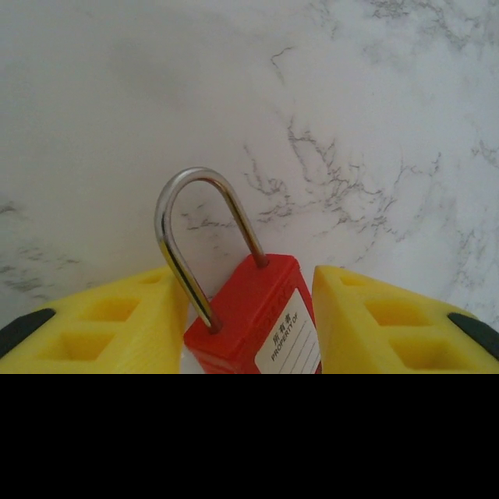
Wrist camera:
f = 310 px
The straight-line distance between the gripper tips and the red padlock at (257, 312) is 1 cm.
